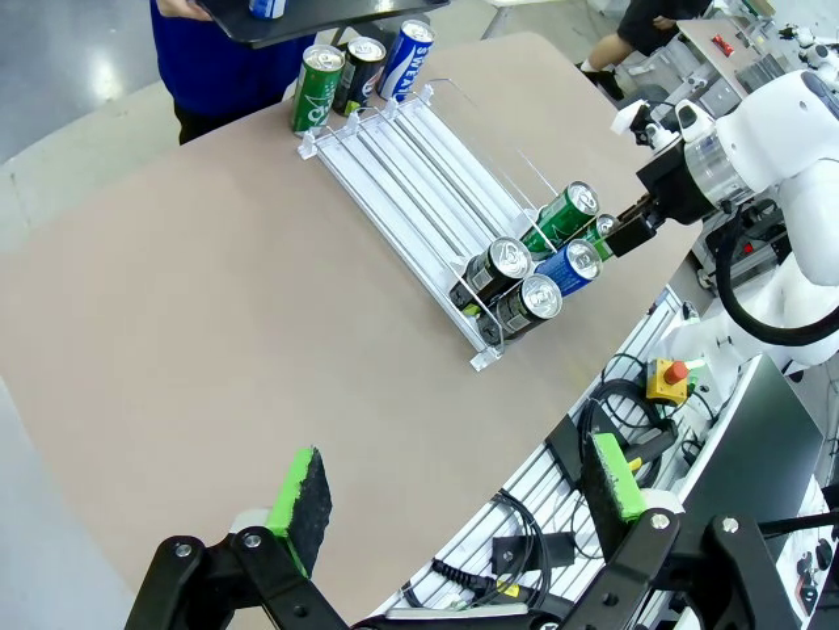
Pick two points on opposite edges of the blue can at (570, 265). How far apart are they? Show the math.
True size ≈ 5.0 cm
Endpoints: (559, 251), (585, 286)
Size in pixels = sqrt((585 - 559)^2 + (286 - 251)^2) = 44 px
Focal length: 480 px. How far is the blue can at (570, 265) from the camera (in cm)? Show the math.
Distance = focal length * true size / size in pixels = 480 * 5.0 / 44 = 54.5 cm
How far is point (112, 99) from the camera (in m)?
1.42
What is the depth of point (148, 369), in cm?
45.3
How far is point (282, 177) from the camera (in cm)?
58.1
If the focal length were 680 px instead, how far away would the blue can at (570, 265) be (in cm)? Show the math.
Distance = focal length * true size / size in pixels = 680 * 5.0 / 44 = 77.3 cm
